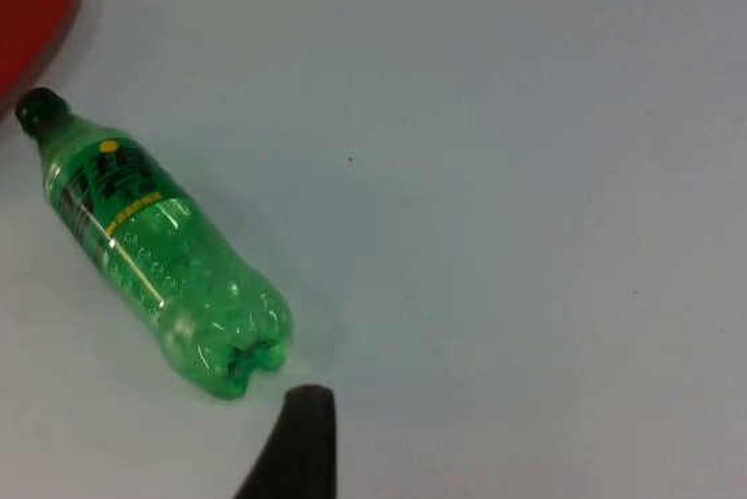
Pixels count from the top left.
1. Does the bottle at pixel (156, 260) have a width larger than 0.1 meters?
no
